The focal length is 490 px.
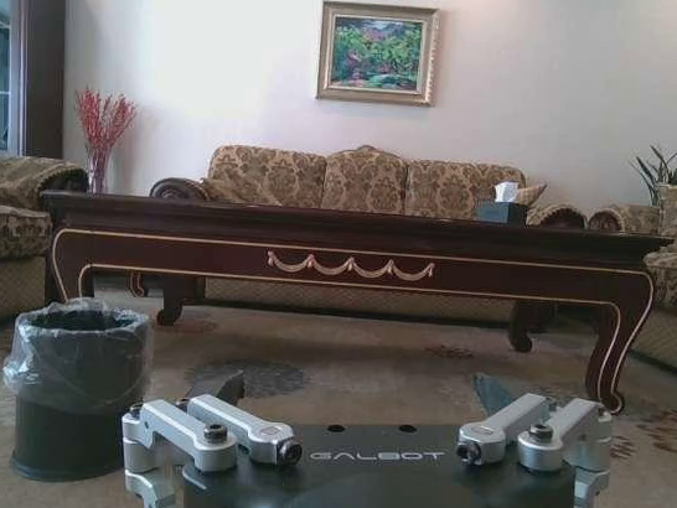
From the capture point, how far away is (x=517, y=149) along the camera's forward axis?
338.7 centimetres

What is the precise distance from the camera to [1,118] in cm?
312.2

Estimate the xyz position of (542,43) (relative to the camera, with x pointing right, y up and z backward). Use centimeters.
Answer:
(139.5, 143.8, -335.4)

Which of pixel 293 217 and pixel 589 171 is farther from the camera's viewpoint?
pixel 589 171

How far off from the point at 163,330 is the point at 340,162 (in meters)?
1.681

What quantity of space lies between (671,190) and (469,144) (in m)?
1.458

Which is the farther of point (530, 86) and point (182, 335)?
point (530, 86)

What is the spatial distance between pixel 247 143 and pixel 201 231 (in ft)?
7.382

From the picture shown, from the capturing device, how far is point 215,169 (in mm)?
3125

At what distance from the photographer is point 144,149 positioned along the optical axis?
3459mm

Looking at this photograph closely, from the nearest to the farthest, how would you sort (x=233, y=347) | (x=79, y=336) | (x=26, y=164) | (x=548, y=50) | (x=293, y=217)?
1. (x=79, y=336)
2. (x=293, y=217)
3. (x=233, y=347)
4. (x=26, y=164)
5. (x=548, y=50)

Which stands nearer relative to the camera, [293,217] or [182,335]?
[293,217]

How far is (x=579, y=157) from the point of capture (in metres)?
3.376

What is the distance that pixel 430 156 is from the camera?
3.408 m

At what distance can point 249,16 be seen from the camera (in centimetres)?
339.1

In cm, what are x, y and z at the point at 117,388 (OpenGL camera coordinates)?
(-39.3, -23.9, -84.9)

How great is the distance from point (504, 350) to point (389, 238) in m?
1.015

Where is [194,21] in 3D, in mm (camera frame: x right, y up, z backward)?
(-1003, 1615, -3402)

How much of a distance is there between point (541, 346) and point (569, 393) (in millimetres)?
716

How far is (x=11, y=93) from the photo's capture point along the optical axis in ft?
9.938

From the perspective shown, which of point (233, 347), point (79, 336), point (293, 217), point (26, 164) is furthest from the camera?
point (26, 164)

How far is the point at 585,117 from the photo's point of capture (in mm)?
3365

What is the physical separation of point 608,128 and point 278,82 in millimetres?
2303
